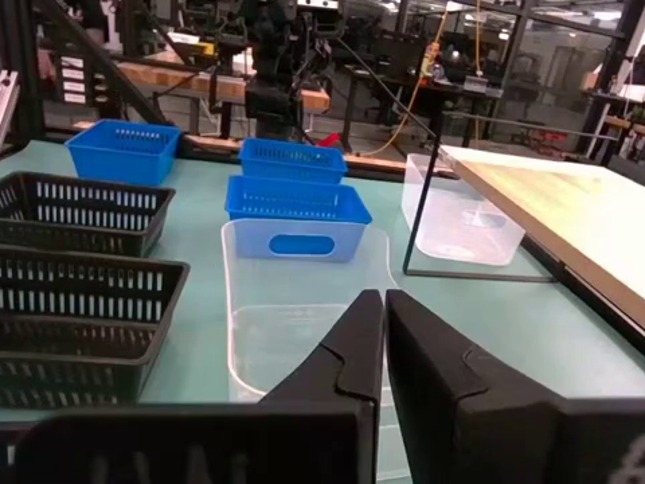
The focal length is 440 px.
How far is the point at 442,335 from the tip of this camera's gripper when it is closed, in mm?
30

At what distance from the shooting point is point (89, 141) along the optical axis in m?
0.65

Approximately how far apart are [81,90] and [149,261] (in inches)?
23.45

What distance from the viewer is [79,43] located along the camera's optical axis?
2.350ft

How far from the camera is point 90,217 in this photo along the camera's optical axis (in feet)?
1.57

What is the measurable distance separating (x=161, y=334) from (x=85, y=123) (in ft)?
2.10

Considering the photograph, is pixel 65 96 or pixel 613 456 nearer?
pixel 613 456

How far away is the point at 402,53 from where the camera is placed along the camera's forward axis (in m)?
3.42

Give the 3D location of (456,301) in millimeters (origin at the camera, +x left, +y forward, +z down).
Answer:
(-142, 456, 63)

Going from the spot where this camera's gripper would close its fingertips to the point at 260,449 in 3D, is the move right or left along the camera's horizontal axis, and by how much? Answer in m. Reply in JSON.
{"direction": "left", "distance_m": 0.022}

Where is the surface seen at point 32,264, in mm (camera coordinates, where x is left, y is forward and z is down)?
(216, 339, 17)

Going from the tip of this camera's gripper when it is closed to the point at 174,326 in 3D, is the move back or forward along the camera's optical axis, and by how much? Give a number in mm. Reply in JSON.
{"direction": "forward", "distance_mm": 248}

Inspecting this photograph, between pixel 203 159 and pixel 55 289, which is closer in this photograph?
pixel 55 289

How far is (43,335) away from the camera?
335 mm

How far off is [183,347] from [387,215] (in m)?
0.41

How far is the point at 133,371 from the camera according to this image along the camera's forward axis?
0.863 feet

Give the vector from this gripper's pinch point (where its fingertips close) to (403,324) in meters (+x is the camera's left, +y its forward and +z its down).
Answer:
(0.001, -0.023, -0.003)

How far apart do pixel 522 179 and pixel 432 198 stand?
179mm

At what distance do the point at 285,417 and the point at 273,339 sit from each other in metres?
0.33

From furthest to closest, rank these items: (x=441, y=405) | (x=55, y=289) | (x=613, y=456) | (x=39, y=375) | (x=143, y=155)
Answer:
(x=143, y=155) > (x=55, y=289) > (x=39, y=375) > (x=441, y=405) > (x=613, y=456)

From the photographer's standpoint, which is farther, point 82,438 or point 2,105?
point 2,105

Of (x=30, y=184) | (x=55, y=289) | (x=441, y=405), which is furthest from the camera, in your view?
(x=30, y=184)

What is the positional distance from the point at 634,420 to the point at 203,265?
43.9cm

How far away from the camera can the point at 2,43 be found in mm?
686

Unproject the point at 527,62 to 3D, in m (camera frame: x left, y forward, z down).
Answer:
(-1.805, 3.733, -1.581)

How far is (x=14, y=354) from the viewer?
0.859 feet

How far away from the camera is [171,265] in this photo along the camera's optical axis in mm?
345
